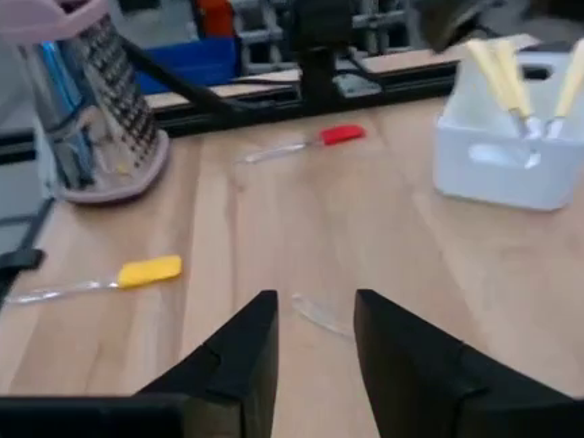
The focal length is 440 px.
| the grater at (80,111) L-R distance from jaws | 21.4 cm to the left |
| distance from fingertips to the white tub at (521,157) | 36.2 cm |
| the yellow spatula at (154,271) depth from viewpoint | 42.5 cm |
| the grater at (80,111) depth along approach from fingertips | 37.9 cm |
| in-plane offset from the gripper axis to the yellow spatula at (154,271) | 12.5 cm to the left, 12.9 cm down |
